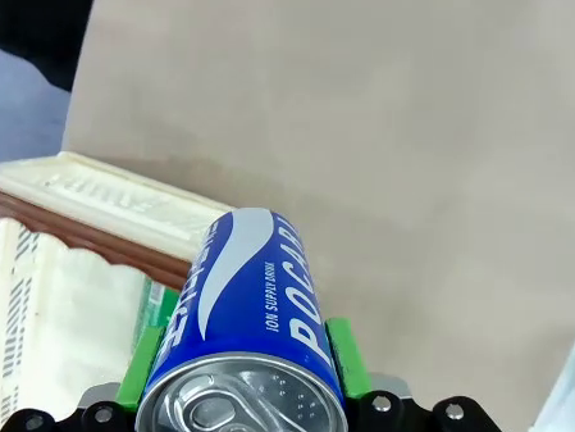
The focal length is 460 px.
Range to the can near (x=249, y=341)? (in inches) 4.1 inches
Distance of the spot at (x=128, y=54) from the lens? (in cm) 41.5 centimeters
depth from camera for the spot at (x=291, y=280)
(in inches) 5.6 inches
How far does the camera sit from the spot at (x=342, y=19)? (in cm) 40.1 centimeters
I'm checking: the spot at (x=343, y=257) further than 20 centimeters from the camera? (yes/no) yes
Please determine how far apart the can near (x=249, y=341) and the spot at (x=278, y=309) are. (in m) 0.019 meters
